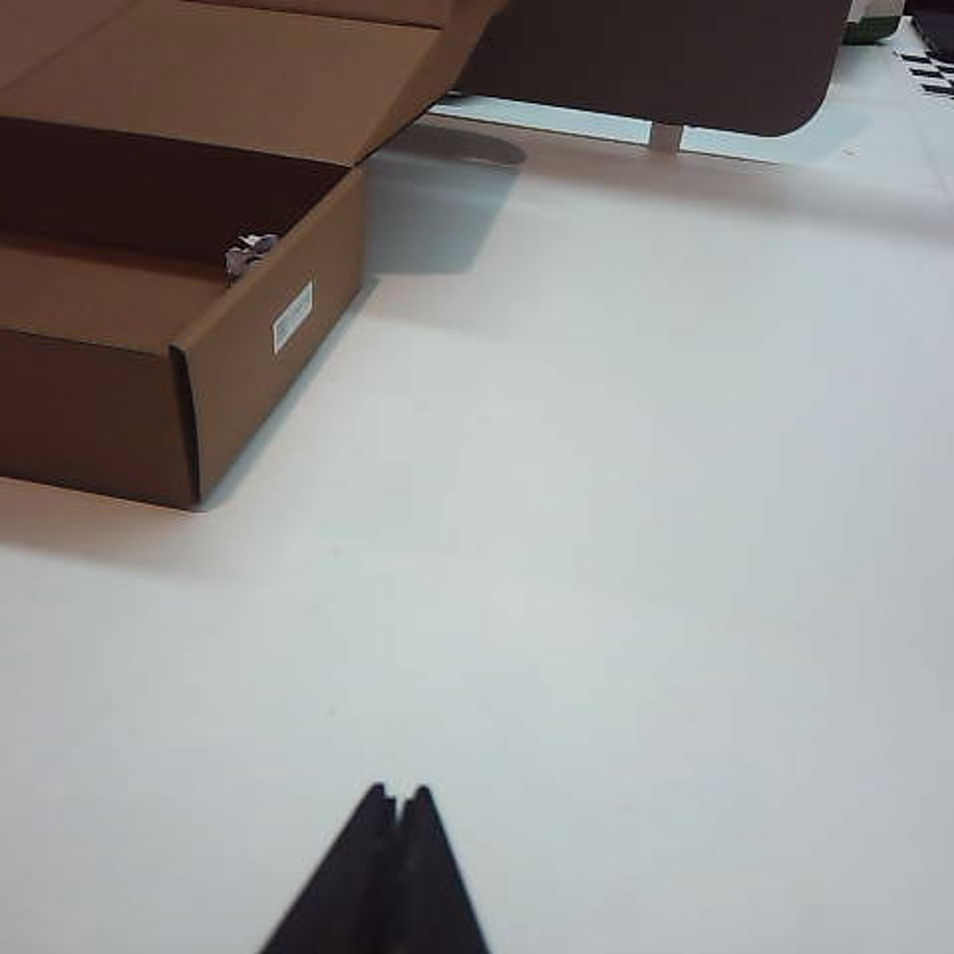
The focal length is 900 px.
the box seen at (148, 356) horizontal side vs hand: left
TCP approach distance the box seen at (148, 356): 18.9 centimetres
